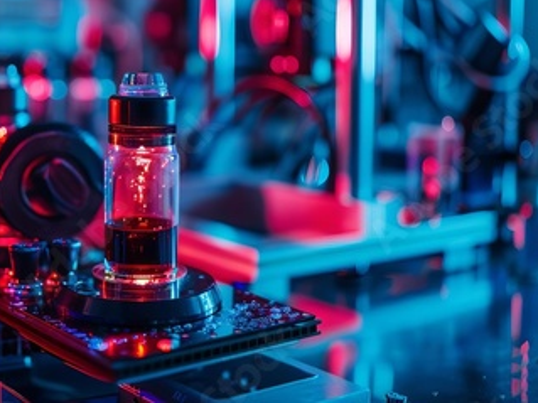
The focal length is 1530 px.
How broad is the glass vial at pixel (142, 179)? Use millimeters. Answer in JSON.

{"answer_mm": 24}

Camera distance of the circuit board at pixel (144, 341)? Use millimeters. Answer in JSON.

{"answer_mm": 453}

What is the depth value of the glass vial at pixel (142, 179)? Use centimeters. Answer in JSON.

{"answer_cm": 52.2}

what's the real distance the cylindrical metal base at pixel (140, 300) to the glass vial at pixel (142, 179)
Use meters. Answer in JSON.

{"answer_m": 0.066}

